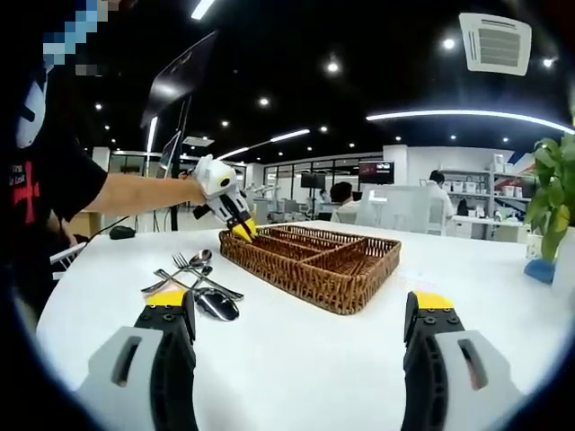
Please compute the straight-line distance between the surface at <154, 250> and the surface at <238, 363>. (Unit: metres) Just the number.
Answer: 0.400
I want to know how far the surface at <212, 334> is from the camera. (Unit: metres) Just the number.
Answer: 0.155
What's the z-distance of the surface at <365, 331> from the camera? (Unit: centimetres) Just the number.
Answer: 17.8
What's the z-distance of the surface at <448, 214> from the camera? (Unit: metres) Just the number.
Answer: 1.755
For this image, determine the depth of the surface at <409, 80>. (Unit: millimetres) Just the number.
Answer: 2058
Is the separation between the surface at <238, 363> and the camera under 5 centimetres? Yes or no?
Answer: no
